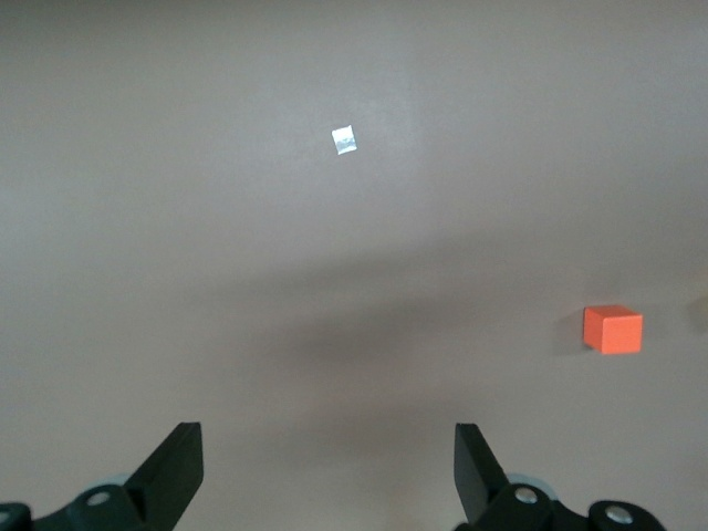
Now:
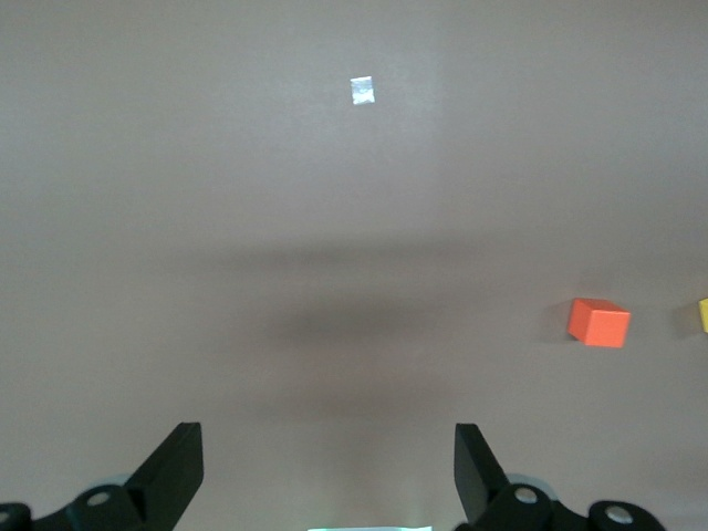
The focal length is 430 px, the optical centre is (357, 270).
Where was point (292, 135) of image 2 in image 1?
[283, 191]
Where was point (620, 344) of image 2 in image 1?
[636, 349]
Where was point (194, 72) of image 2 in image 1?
[184, 147]
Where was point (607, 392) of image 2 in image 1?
[635, 397]
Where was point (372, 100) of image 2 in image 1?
[354, 147]
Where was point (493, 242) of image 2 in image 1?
[494, 265]
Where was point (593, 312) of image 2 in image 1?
[605, 320]
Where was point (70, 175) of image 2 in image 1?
[81, 258]
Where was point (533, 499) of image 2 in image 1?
on the gripper
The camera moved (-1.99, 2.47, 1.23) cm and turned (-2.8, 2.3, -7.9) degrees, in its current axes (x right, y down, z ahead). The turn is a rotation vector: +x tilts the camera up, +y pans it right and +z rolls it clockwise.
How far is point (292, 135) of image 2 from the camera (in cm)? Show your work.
Same point in image 1: (283, 191)
Lens distortion: small
With the camera's turn undone = (283, 191) rotated by (2.8, -2.3, 7.9) degrees = (278, 158)
Disparity in y = 158 − 135 = 23 px
Pixels from centre = 158 − 270 = -112 px
Depth = (focal length × move down − pixels from centre × move ahead) / disparity = (430 × 2.47 − (-112) × 1.23) / 23 = (1062.1 − (-137.76)) / 23 = 1199.86 / 23 = 52.2 cm
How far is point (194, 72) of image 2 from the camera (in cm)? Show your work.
Same point in image 1: (184, 147)
Lens distortion: small
With the camera's turn undone = (184, 147) rotated by (2.8, -2.3, 7.9) degrees = (181, 97)
Disparity in y = 97 − 72 = 25 px
Pixels from centre = 97 − 270 = -173 px
Depth = (focal length × move down − pixels from centre × move ahead) / disparity = (430 × 2.47 − (-173) × 1.23) / 25 = (1062.1 − (-212.79)) / 25 = 1274.89 / 25 = 51.0 cm
